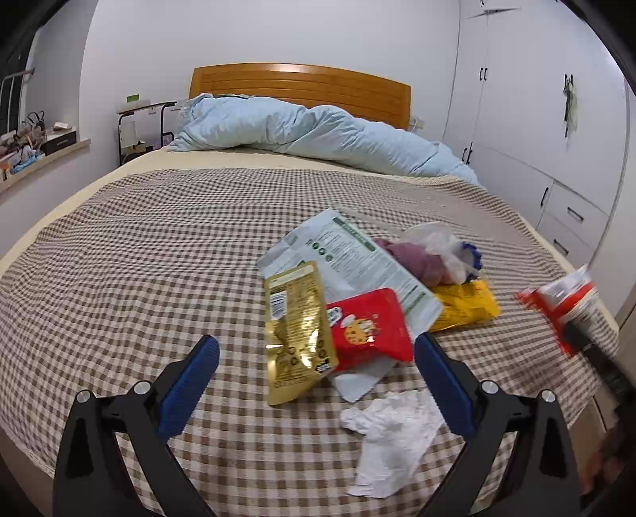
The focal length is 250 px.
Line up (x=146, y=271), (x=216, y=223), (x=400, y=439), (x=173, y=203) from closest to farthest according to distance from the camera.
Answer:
(x=400, y=439) → (x=146, y=271) → (x=216, y=223) → (x=173, y=203)

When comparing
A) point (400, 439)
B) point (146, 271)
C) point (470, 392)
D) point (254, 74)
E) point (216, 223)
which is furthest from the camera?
point (254, 74)

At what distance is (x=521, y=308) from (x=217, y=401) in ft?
1.44

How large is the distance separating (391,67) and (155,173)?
1.96 m

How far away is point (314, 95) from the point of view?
1525mm

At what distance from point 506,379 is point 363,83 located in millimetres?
2049

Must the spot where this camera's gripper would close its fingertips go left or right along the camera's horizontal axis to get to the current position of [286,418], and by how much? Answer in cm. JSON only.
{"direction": "left", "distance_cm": 2.0}

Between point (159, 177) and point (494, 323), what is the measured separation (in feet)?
2.81

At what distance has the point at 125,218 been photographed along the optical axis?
36.6 centimetres

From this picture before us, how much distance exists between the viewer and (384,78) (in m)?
1.47

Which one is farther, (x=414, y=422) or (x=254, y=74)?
(x=254, y=74)

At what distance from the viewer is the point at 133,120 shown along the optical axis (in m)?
1.16

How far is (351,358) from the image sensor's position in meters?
0.17

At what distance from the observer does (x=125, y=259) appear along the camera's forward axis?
0.886 ft

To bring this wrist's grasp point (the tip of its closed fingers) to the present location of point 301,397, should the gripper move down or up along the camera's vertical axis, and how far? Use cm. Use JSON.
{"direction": "down", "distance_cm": 6.3}

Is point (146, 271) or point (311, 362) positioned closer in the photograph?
point (311, 362)

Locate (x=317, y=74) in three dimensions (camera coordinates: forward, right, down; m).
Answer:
(1.430, 0.019, -1.476)

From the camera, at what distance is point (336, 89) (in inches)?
59.34

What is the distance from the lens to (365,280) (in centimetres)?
23.1

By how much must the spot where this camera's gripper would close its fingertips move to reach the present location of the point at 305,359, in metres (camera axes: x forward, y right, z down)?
(0.043, -0.007, 0.033)

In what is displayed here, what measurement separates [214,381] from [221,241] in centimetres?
22.7

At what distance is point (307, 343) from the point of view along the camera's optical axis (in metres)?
0.18

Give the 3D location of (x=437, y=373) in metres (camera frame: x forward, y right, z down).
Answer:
(0.084, 0.049, 0.042)

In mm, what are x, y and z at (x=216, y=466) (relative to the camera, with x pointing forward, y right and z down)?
(111, -65, 129)

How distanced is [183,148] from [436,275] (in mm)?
1234

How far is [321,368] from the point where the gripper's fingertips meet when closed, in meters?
0.05
